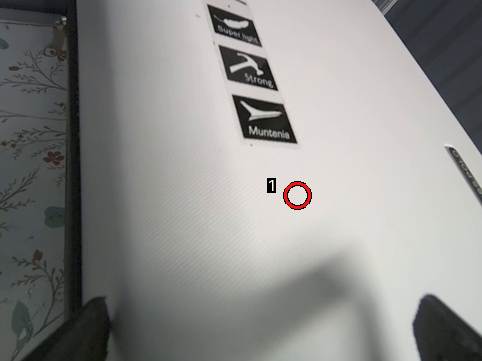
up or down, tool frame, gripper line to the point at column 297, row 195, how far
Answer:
Up: 1.8 cm
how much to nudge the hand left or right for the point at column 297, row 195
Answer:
Right: 1.4 cm
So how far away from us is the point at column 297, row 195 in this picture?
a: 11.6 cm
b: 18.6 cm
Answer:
a
